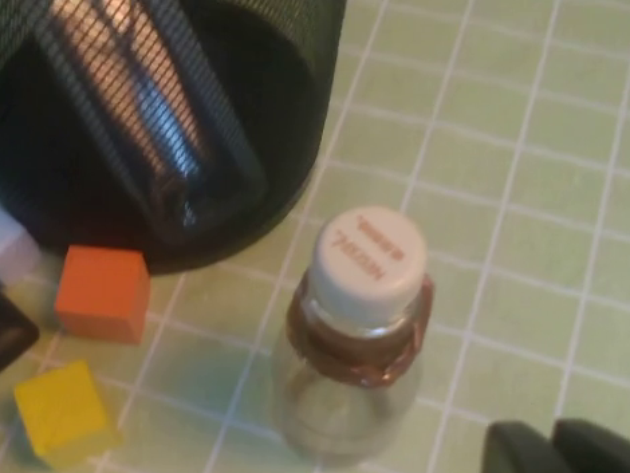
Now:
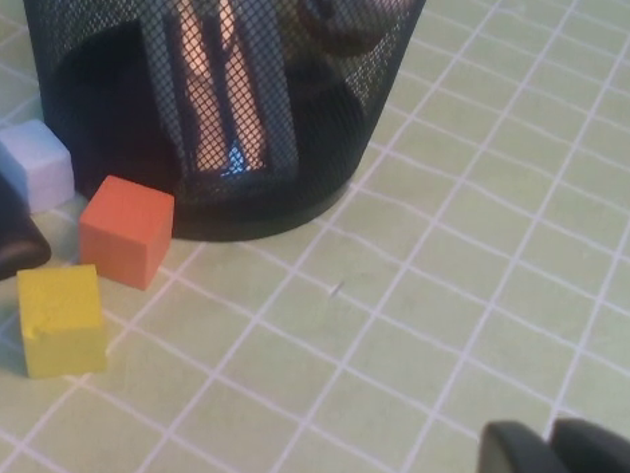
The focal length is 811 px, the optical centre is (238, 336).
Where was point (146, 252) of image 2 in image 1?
[129, 323]
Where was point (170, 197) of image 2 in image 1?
[139, 254]
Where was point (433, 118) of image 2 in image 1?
[392, 48]
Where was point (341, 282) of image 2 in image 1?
hidden
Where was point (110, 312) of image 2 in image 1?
[113, 379]
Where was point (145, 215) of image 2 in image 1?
[118, 285]
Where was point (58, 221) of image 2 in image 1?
[35, 288]
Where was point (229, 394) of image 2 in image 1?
[246, 439]
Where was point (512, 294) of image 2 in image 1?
[505, 247]
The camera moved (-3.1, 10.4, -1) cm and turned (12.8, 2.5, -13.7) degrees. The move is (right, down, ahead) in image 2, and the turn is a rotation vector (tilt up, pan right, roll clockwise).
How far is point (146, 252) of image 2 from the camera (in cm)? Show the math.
Match in image 1: (129, 323)
Lens distortion: small
Corrected for the turn = (129, 323) rotated by (-12.8, -2.5, 13.7) degrees = (75, 475)
Parallax in y = 475 - 252 = 223 px
Pixels from centre = 475 - 336 = 139 px
Depth = (focal length * move down - pixels from centre * move ahead) / parallax = (811 * 10.4 - 139 * (-1)) / 223 = (8434.4 - (-139)) / 223 = 8573.4 / 223 = 38.4 cm
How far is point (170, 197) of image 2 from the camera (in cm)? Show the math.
Match in image 1: (139, 254)
Lens distortion: small
Corrected for the turn = (139, 254) rotated by (-12.8, -2.5, 13.7) degrees = (104, 409)
Parallax in y = 409 - 197 = 212 px
Pixels from centre = 409 - 336 = 73 px
Depth = (focal length * move down - pixels from centre * move ahead) / parallax = (811 * 10.4 - 73 * (-1)) / 212 = (8434.4 - (-73)) / 212 = 8507.4 / 212 = 40.1 cm
